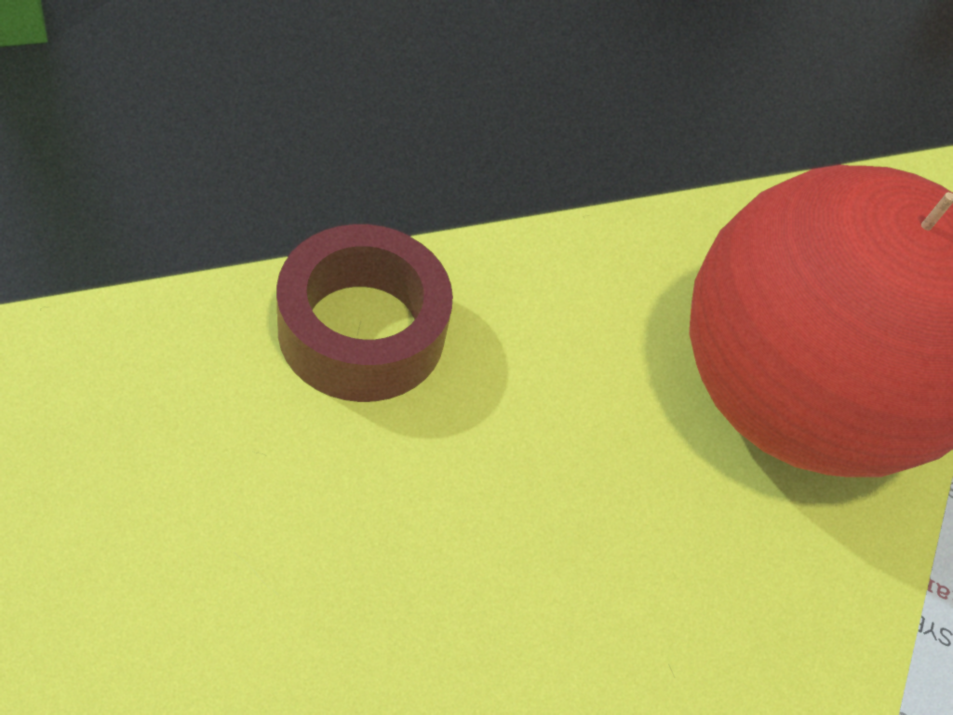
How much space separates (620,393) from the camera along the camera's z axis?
0.277 metres

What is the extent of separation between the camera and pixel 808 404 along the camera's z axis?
0.738ft

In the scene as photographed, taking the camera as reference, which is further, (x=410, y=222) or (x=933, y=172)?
(x=410, y=222)

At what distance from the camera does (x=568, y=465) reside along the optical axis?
26.1cm

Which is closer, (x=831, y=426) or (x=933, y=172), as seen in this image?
(x=831, y=426)

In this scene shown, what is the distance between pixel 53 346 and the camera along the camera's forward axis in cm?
25.7

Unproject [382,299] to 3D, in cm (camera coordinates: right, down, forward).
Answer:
(-2.8, -1.7, 28.2)

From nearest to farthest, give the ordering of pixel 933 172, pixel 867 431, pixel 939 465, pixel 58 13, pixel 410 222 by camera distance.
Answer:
1. pixel 867 431
2. pixel 939 465
3. pixel 933 172
4. pixel 410 222
5. pixel 58 13

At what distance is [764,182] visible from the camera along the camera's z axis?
1.102ft

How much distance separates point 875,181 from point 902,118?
1705 mm

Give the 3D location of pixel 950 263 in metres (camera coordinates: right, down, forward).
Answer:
(0.109, -0.022, 0.218)

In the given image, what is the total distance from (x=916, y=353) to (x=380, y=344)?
0.427ft

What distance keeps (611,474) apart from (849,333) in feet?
0.249

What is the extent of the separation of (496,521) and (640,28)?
5.537ft

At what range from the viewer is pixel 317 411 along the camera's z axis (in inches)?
10.17

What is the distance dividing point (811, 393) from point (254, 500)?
13.9 centimetres

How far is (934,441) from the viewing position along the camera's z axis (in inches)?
8.93

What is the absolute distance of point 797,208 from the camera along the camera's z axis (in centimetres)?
23.2

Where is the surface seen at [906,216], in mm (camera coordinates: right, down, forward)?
(101, -33, 223)

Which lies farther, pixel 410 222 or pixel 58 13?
pixel 58 13

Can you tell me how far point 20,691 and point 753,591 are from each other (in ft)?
0.583

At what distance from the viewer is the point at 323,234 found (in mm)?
268

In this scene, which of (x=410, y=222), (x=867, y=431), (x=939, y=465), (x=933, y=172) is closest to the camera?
(x=867, y=431)
